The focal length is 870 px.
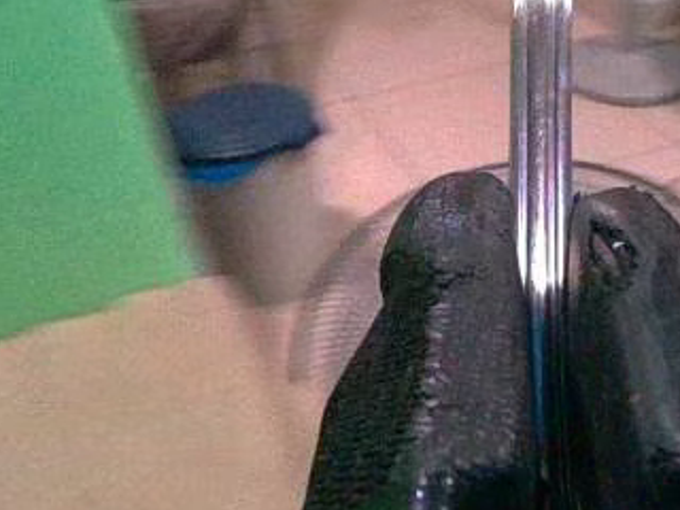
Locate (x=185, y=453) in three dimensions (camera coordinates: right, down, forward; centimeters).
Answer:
(-5.2, 6.9, 32.2)

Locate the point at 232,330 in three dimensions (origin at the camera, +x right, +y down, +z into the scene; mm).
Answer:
(-43, 30, 367)

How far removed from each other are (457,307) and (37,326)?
12.99 inches

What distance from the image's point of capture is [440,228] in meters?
0.089

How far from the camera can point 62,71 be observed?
0.320 m

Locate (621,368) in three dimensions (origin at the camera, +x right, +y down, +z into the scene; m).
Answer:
(0.021, 0.009, 0.064)

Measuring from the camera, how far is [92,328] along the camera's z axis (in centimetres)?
37.9

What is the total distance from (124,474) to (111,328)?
0.253 feet

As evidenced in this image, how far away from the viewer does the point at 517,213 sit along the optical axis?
9.2 centimetres

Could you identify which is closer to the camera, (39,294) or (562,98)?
(562,98)

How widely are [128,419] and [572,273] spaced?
0.280 meters

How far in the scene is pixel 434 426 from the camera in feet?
0.202

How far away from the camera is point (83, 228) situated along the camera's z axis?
35.6 centimetres

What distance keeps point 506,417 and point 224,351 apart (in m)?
0.302

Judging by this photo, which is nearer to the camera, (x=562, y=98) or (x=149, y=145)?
(x=562, y=98)

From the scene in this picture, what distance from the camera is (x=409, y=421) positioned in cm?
6.3

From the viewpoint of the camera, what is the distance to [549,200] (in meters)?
0.090

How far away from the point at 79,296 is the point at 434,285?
0.316 meters

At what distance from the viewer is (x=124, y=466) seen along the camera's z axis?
0.323m

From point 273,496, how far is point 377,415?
0.247 m

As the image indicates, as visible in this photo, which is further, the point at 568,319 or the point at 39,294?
the point at 39,294
